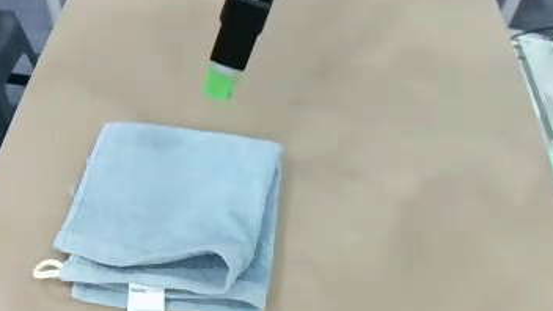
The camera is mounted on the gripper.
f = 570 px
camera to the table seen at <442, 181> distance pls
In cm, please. 55.8
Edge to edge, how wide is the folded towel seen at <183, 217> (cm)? 19.3
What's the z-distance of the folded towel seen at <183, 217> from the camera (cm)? 52.0
